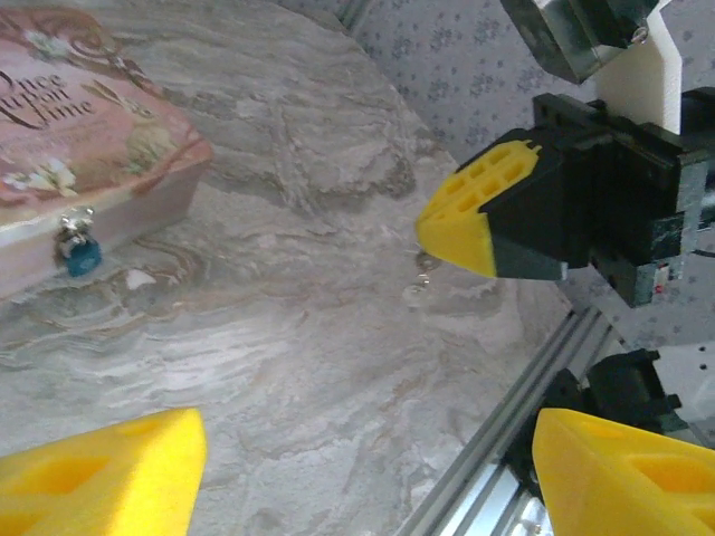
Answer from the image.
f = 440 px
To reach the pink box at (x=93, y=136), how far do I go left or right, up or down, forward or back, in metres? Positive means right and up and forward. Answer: [-0.195, +0.024, +0.246]
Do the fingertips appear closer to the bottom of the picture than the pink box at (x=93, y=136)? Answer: yes
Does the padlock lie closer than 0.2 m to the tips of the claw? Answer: no
